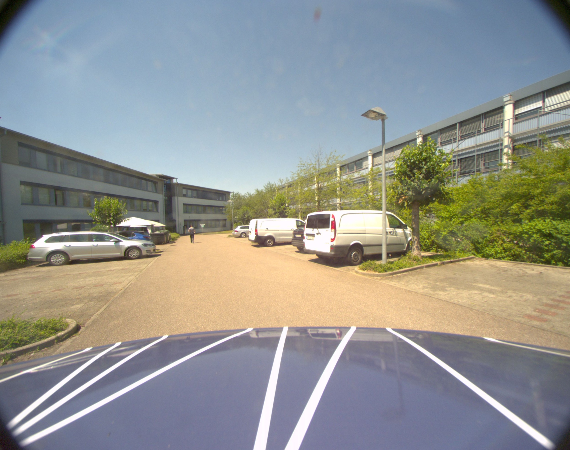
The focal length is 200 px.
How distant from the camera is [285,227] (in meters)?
13.7

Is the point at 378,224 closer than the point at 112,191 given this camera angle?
Yes

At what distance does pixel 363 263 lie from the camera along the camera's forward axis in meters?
7.54

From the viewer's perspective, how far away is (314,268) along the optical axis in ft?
23.2

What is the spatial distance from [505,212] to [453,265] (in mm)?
3091

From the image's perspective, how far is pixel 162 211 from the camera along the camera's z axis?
34.8m

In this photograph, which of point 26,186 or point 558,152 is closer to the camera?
point 558,152

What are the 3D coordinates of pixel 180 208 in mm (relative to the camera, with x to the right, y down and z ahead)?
(-20482, -3544, 38694)

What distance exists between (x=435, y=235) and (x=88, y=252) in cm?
1535

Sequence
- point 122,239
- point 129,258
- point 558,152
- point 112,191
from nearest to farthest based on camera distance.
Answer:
point 558,152, point 129,258, point 122,239, point 112,191

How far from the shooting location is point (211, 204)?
45845mm

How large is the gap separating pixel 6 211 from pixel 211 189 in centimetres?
3131

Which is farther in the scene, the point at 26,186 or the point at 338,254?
the point at 26,186

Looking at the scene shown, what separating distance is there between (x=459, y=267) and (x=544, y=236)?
230 centimetres

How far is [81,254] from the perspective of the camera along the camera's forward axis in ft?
29.7

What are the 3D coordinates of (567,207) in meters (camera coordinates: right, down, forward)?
(8.01, -0.56, 5.70)

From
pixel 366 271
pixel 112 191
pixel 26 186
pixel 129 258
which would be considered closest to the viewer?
pixel 366 271

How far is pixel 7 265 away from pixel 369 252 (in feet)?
46.9

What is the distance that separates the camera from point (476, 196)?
8.65 m

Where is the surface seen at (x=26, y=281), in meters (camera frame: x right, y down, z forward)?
(-8.71, 1.82, 6.71)

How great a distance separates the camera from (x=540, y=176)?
6.29 meters

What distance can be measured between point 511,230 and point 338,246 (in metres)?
5.88

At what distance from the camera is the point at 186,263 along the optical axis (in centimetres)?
926
